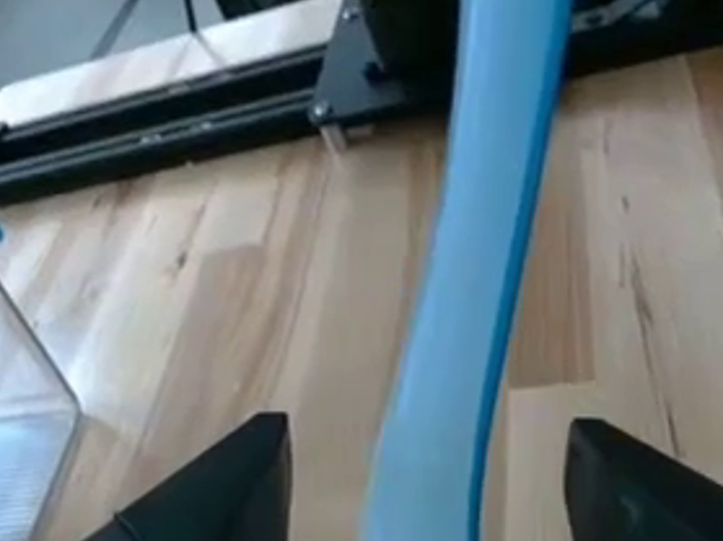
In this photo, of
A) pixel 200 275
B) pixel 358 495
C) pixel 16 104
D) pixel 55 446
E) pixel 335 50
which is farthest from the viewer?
pixel 16 104

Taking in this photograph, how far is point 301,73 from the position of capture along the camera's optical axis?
0.546m

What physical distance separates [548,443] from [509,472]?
17mm

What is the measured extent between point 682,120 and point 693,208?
66 millimetres

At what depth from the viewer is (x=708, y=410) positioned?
284 millimetres

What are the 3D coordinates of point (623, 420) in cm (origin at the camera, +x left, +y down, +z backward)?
(-9.3, 5.3, -29.3)

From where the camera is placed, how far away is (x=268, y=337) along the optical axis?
1.291 feet

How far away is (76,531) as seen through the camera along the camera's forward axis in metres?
0.345

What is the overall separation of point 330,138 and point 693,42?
0.200m

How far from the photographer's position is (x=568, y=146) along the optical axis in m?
0.420

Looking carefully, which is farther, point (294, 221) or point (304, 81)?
point (304, 81)

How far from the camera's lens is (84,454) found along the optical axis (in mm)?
378

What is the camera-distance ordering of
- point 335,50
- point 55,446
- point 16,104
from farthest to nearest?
point 16,104 → point 335,50 → point 55,446

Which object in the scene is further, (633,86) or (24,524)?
(633,86)

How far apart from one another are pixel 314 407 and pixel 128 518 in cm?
27.8

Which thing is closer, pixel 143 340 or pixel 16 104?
pixel 143 340

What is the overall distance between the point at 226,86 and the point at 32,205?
158 millimetres

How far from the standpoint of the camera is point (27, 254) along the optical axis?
53.4 centimetres

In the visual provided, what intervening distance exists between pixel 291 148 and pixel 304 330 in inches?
6.30

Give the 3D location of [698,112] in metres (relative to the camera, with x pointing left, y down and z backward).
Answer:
(-0.161, -0.075, -0.404)

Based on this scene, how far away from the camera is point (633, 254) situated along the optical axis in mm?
351

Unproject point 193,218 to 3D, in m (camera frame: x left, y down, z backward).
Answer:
(0.099, -0.030, -0.496)

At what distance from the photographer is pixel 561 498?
27.9 cm
